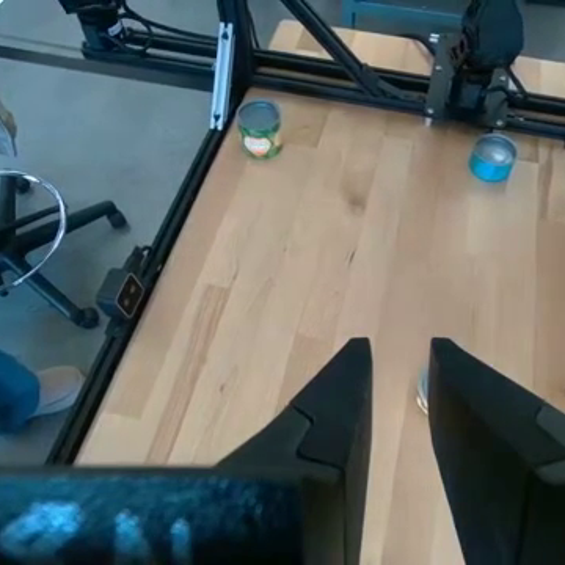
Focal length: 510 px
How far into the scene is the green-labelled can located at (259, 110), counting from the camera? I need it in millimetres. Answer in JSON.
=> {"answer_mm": 724}
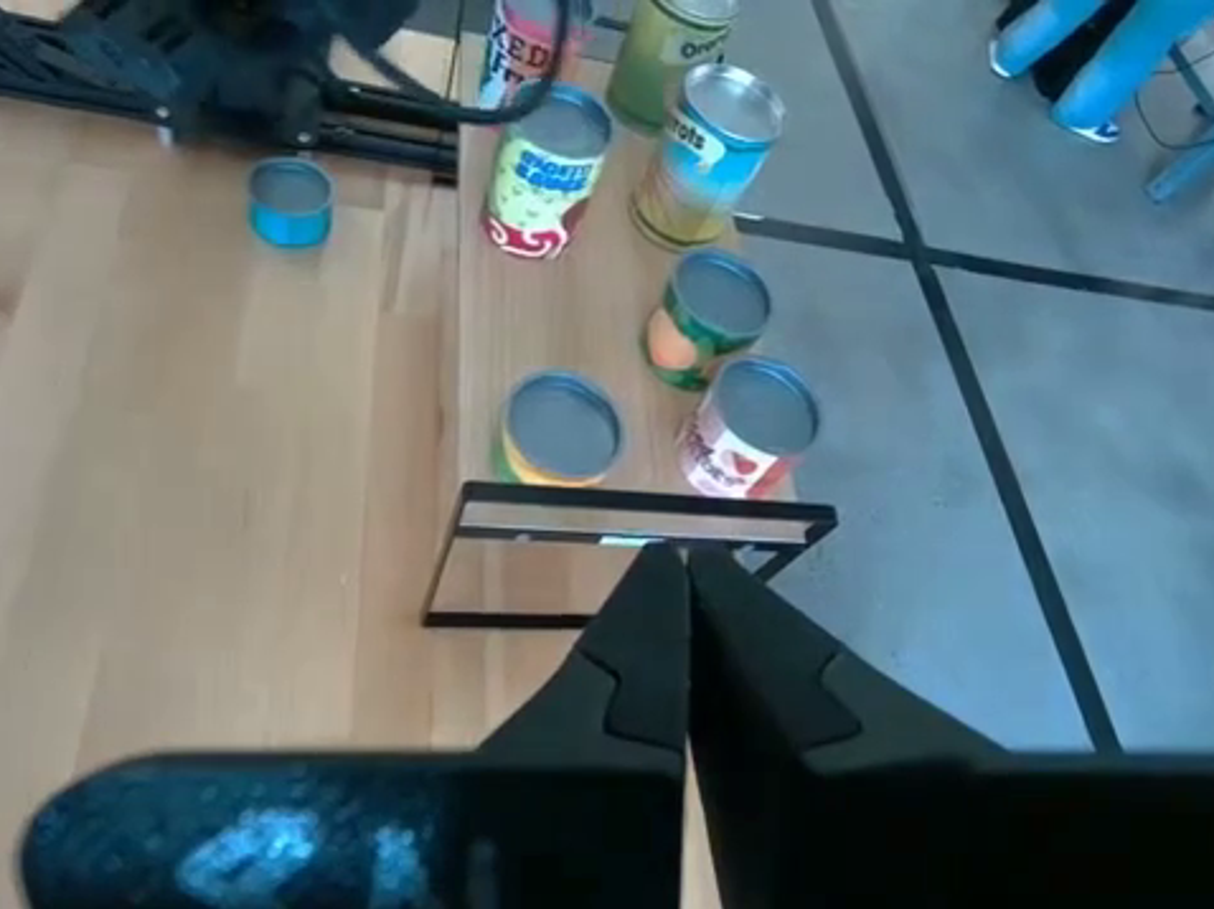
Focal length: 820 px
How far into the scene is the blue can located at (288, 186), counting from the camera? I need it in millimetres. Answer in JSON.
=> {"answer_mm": 634}
